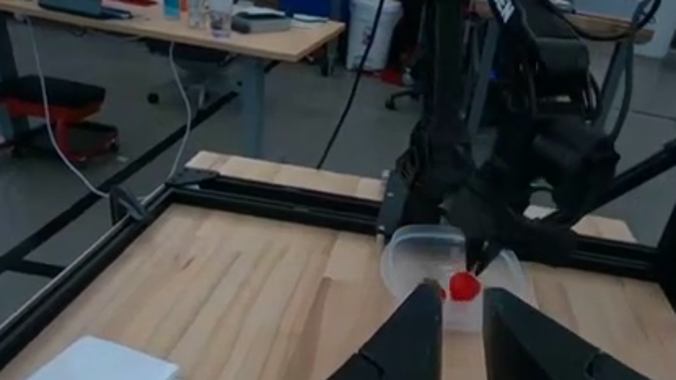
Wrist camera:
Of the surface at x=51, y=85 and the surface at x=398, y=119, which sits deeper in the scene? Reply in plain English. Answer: The surface at x=398, y=119.
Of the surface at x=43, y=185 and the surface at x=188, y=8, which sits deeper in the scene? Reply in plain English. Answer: The surface at x=43, y=185.
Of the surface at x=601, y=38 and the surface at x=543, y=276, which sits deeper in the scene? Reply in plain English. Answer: The surface at x=601, y=38.
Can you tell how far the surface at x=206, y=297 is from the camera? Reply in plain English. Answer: The depth is 0.62 m.
